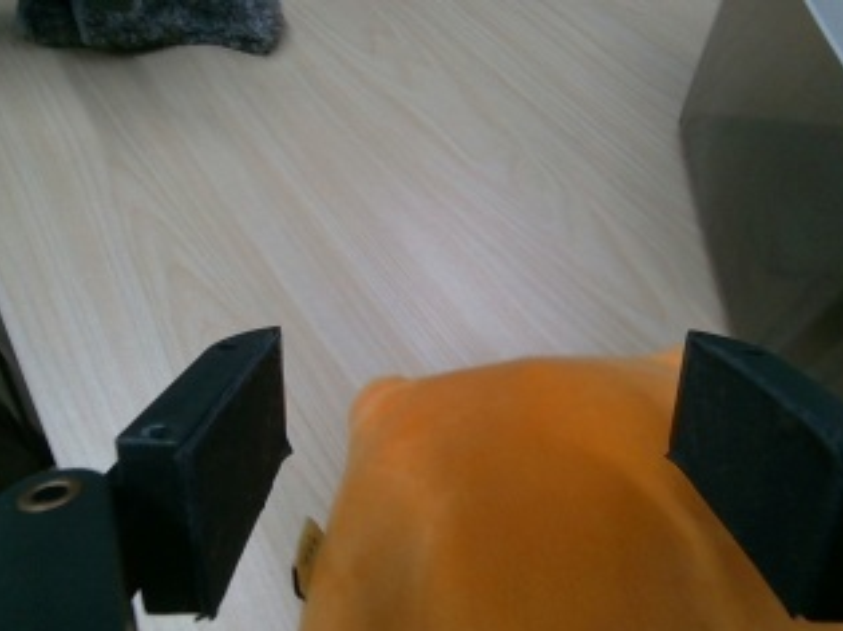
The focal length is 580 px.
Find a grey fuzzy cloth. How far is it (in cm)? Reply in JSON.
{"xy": [78, 30], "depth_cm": 34.2}
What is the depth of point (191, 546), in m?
0.07
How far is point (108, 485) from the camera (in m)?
0.07
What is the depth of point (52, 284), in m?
0.25
